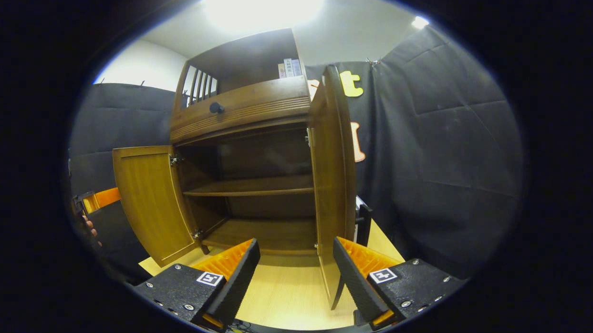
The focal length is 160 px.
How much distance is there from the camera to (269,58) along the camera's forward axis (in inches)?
25.19

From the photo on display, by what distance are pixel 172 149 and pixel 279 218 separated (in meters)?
0.681

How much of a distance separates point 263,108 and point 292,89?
10.3cm

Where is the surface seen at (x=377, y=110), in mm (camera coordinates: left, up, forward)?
(-581, 462, 926)

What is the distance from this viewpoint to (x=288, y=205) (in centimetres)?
82.9

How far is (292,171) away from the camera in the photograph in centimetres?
77.1

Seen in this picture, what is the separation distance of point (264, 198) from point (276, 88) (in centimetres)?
65.8

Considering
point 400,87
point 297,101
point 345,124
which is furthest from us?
point 400,87

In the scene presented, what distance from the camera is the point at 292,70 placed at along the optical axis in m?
0.588

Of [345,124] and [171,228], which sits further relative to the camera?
[171,228]

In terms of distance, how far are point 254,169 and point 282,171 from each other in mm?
156

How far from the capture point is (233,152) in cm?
79.8

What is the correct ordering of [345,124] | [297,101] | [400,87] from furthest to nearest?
1. [400,87]
2. [297,101]
3. [345,124]

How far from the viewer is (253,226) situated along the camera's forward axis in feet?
2.381

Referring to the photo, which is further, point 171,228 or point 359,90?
point 359,90

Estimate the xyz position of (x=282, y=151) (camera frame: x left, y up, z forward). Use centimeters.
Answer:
(7.2, 8.8, 76.8)

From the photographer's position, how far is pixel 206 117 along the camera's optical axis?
17.05 inches

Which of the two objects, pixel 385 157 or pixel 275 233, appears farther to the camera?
pixel 385 157

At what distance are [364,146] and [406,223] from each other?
2.099 ft

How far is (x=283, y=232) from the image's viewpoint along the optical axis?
64.8 centimetres

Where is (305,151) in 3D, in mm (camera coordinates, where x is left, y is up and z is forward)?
(-43, 86, 752)

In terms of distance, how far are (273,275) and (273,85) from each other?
0.754 m

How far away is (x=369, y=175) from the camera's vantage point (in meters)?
0.985
